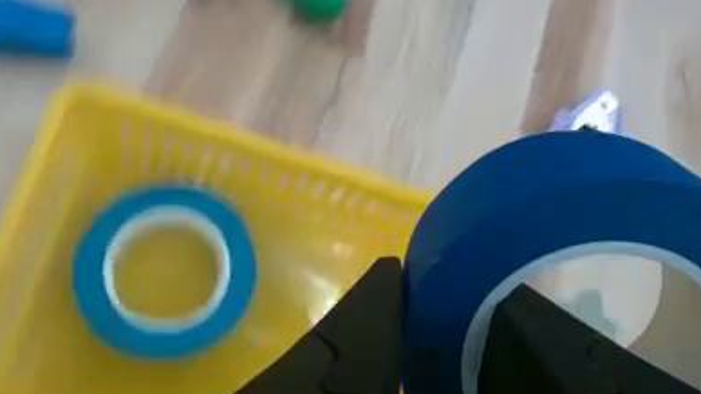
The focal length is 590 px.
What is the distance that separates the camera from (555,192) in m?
0.081

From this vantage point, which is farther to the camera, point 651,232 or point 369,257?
point 369,257

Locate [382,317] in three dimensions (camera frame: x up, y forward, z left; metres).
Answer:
(-0.016, 0.080, -0.004)

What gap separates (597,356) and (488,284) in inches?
0.89

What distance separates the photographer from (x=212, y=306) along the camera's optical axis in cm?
21.3

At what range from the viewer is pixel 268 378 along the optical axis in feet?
0.212

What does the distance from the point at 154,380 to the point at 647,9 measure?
34.8 cm

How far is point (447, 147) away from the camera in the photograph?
0.947 feet

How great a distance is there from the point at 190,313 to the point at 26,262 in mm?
67

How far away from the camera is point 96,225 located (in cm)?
20.5

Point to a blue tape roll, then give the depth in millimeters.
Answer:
[609, 299], 295 millimeters

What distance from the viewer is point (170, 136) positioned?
19.9cm

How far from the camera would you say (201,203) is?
219 mm

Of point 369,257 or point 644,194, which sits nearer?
point 644,194

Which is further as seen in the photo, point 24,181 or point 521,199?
point 24,181

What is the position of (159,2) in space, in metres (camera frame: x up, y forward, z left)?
(0.086, 0.262, 0.084)

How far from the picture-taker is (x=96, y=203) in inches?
8.48

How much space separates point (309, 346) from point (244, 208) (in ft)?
0.568
